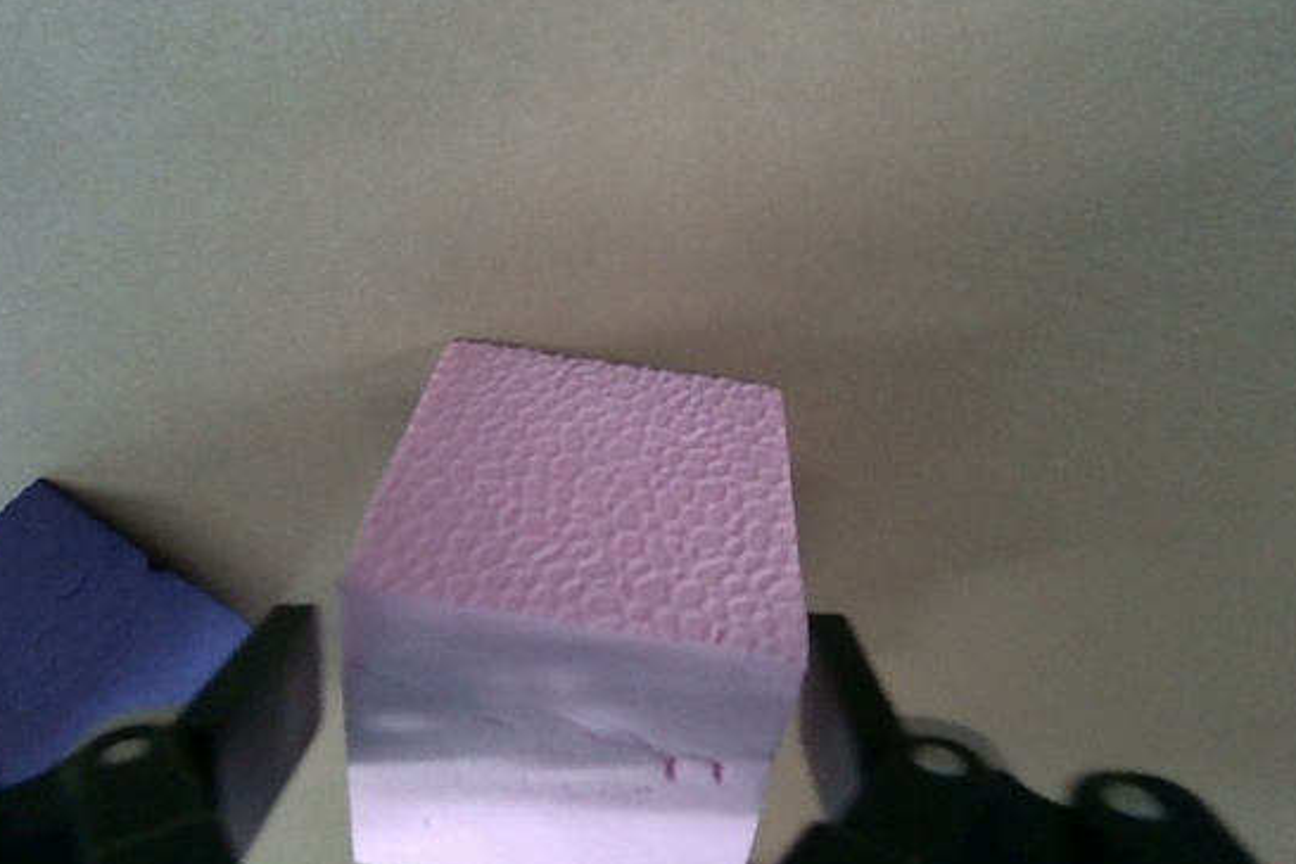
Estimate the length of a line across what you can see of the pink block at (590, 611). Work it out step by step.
Physical size ≈ 5.9 cm
Opposite edges: (345, 611), (803, 611)
Size in the image = 803 - 345 = 458 px
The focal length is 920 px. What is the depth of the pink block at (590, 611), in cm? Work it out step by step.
Distance = focal length × physical size / size in the image = 920 × 5.9 / 458 = 11.9 cm
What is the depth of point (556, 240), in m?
0.155
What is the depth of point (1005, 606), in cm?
18.3
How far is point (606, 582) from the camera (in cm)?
12.0
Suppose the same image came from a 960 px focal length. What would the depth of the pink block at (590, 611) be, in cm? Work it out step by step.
Distance = focal length × physical size / size in the image = 960 × 5.9 / 458 = 12.4 cm
